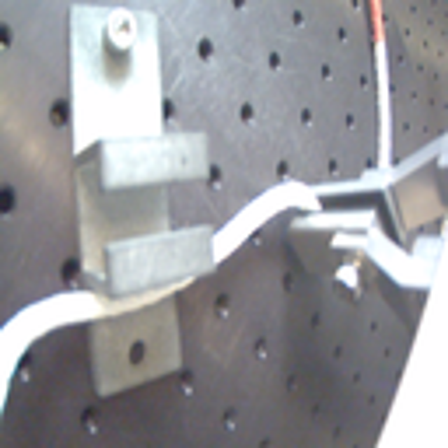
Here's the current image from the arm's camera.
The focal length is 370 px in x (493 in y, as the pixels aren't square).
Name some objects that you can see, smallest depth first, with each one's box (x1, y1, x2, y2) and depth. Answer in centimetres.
metal bracket: [70, 7, 214, 396], 8.0 cm
white cable: [0, 182, 318, 416], 8.5 cm
silver screw: [105, 7, 136, 56], 10.3 cm

